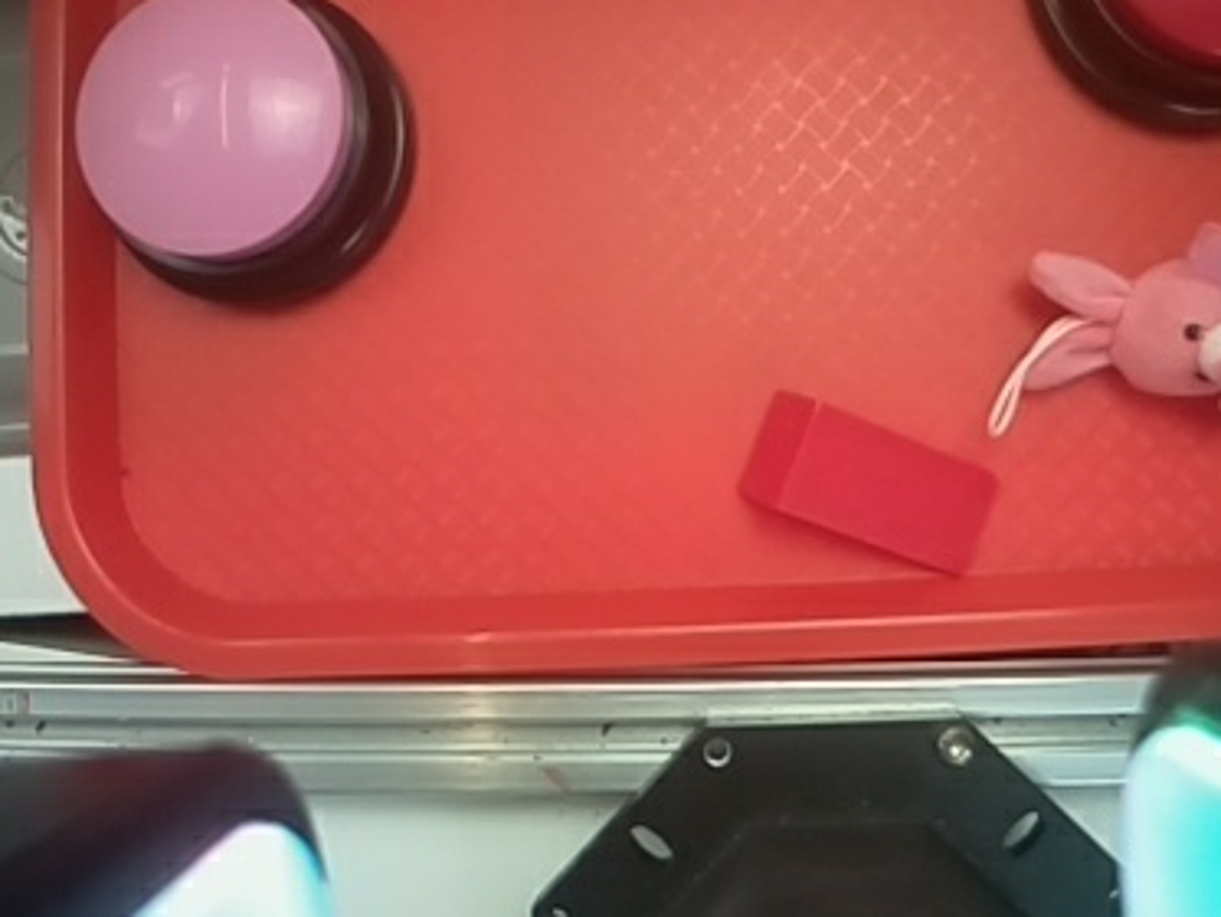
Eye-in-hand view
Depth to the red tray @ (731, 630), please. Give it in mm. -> 280 millimeters.
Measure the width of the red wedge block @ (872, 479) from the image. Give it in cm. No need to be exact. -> 3 centimeters.
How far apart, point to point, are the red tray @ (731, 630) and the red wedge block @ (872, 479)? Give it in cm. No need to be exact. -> 5 centimeters.
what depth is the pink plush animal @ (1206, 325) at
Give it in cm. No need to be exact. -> 27 centimeters.
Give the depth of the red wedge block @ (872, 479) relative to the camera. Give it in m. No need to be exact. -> 0.28 meters.
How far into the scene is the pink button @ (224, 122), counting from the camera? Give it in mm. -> 259 millimeters.
